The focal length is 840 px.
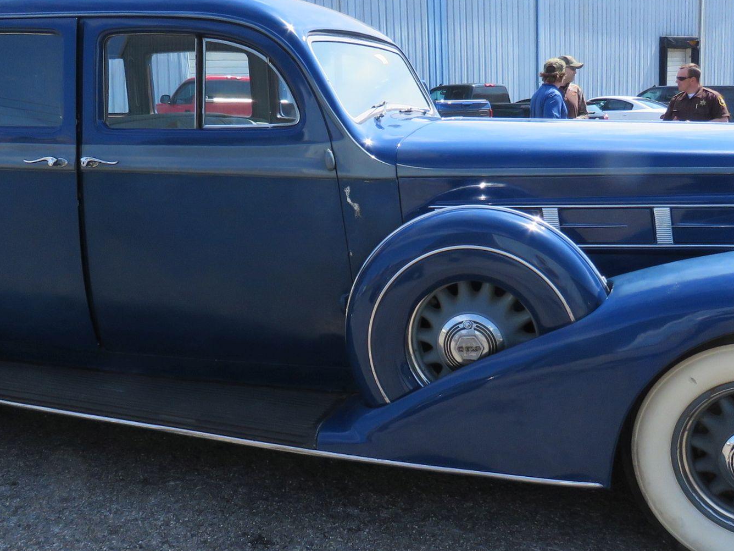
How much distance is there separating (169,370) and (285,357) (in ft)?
1.72

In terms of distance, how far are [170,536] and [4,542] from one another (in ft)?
1.78

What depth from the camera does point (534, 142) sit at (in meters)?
2.96

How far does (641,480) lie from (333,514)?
103 centimetres

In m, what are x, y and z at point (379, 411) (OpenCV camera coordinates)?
(0.04, 0.43, 2.70)

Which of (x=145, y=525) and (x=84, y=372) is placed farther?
(x=84, y=372)

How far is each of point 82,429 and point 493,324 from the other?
6.71 ft

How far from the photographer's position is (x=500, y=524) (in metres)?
2.85

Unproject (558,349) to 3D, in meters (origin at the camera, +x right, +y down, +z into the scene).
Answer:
(0.56, 0.22, 2.48)

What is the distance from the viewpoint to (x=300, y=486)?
123 inches

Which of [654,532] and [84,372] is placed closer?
[654,532]

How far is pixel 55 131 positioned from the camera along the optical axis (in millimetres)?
3202

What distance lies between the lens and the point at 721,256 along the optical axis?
2.60m

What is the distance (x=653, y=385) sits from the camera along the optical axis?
8.07 feet

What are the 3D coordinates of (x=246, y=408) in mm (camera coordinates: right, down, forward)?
(-425, 467, 2977)

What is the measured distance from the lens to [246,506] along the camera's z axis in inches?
117

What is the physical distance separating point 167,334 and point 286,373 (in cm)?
51

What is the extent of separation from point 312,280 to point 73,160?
103 cm

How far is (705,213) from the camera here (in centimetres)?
287

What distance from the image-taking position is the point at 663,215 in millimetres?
2876
